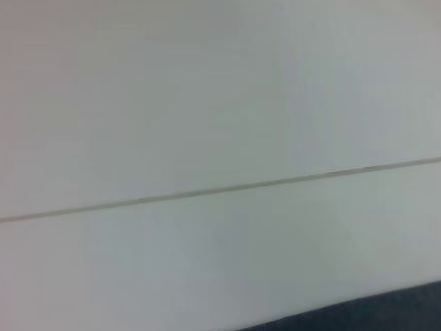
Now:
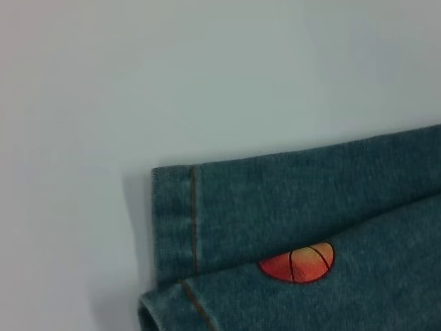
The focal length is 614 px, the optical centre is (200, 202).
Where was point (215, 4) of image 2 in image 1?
[156, 227]
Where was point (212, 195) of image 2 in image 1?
out of view
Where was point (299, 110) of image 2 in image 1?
[227, 302]
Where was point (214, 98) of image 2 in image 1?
[162, 297]
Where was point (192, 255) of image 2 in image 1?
out of view
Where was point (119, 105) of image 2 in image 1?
[89, 307]
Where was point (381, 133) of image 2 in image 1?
[289, 316]
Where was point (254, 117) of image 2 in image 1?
[194, 310]
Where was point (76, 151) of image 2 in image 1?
out of view
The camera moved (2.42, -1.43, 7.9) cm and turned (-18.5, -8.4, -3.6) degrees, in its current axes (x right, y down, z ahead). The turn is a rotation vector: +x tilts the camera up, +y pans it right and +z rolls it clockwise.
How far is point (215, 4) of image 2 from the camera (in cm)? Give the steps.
Match in image 1: (156, 227)
Lens distortion: small
With the camera's turn undone = (156, 227) rotated by (18.5, 8.4, 3.6) degrees = (252, 24)
Parallax in x = 252 - 215 = 37 px
Pixels from centre = 252 - 200 = 52 px
Depth = (focal length * move right - pixels from centre * move ahead) / parallax = (614 * 2.42 - 52 * 7.9) / 37 = (1485.88 - 410.8) / 37 = 1075.08 / 37 = 29.1 cm
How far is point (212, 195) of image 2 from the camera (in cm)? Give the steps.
Match in image 1: out of view, so can't triangulate
Depth by eye: about 24.4 cm
